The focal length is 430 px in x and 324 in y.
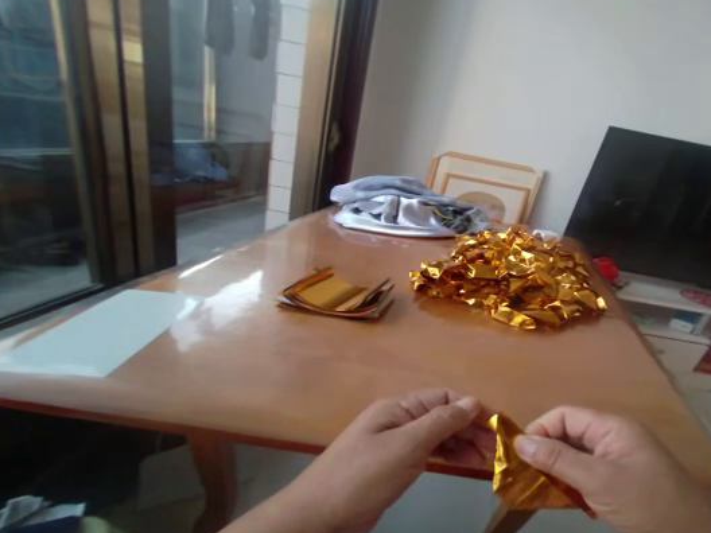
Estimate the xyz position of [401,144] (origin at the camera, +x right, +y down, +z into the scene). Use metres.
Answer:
(0.209, -0.714, 1.904)

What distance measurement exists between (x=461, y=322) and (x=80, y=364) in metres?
0.46

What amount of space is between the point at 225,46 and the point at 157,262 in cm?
206.9

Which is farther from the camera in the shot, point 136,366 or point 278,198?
point 278,198

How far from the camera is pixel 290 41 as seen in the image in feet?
5.12

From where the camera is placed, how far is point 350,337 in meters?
0.63

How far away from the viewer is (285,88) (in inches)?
66.83

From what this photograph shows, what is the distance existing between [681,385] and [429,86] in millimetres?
1949

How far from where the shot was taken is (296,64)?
1.62m

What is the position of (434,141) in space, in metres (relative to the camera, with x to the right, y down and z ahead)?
(0.354, -0.747, 1.896)

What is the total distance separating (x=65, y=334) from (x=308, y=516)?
0.46 metres

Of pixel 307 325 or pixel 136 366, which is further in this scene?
pixel 307 325

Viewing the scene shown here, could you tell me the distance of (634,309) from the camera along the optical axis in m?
1.58

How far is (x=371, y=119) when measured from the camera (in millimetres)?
1884

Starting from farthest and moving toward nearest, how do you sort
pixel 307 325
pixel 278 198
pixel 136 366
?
pixel 278 198 → pixel 307 325 → pixel 136 366

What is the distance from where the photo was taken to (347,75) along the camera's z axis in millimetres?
1557

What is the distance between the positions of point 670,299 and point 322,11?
186.3 cm

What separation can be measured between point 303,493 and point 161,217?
36.54 inches

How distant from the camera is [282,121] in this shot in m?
1.77

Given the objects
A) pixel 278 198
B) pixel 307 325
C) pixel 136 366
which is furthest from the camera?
pixel 278 198

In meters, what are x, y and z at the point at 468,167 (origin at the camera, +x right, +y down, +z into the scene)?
(0.493, -0.587, 1.836)

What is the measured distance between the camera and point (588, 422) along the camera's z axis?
0.26m
